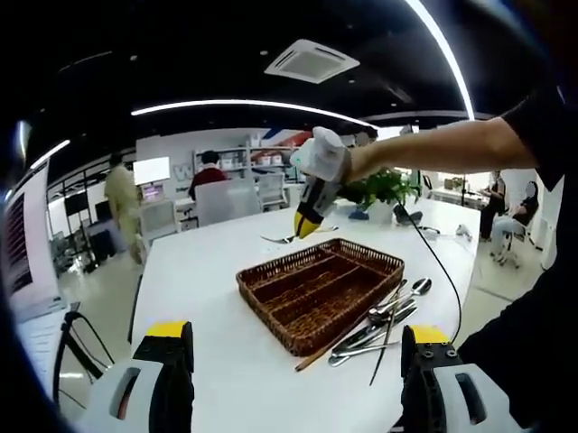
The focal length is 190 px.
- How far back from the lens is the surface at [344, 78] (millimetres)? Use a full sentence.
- Along the camera's viewing axis, the surface at [344, 78] is 2328 mm out.
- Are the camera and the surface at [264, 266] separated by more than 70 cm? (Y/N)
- N
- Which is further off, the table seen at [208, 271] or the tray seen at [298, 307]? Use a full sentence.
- As for the table seen at [208, 271] and the tray seen at [298, 307], the farther away is the table.
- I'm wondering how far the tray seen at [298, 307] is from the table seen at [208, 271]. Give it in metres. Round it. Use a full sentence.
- Measured point to point, the table seen at [208, 271] and the tray seen at [298, 307] are 0.35 m apart.
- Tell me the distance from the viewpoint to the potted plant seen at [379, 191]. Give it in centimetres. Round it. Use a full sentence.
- From the lens, the potted plant seen at [379, 191] is about 82 cm away.
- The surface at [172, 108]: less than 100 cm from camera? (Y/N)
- N
